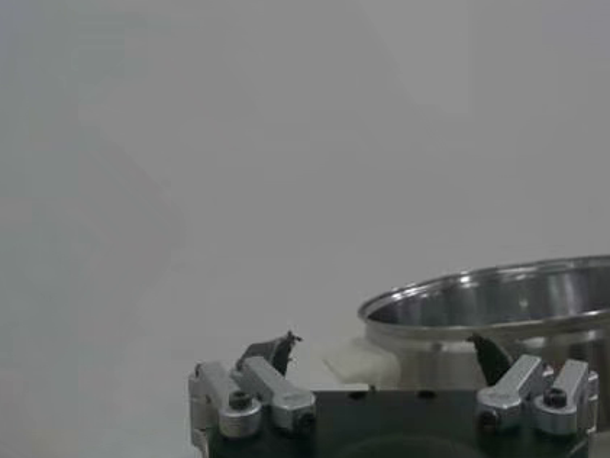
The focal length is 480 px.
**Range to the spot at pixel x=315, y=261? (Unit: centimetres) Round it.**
Roughly 73 cm from the viewpoint.

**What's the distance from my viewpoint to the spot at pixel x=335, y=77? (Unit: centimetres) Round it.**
The depth is 72 cm.

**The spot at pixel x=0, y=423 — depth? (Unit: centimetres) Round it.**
Its depth is about 73 cm.

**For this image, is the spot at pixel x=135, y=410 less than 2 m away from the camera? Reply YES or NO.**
YES

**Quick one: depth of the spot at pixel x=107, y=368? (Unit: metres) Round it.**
Approximately 0.73 m.

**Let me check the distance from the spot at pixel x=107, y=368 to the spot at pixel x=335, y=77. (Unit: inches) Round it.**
Close to 21 in.

